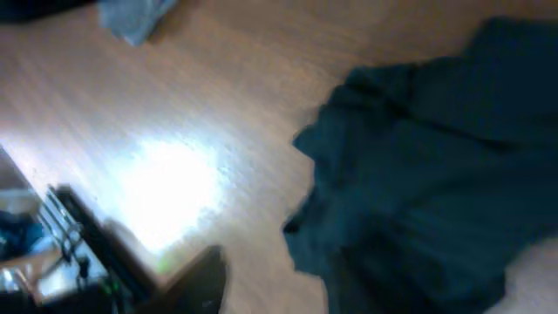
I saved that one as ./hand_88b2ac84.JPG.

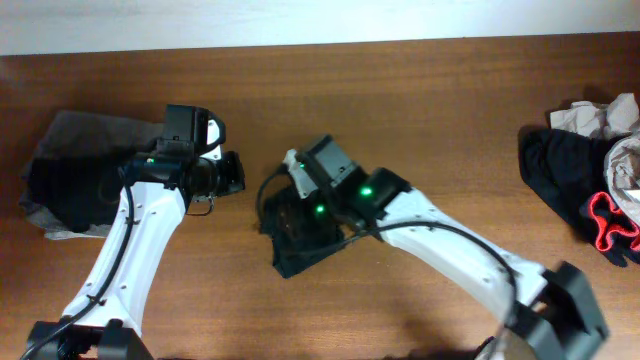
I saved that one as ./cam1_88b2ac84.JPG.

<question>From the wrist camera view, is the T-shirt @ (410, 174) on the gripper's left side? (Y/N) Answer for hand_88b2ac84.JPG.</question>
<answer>N.</answer>
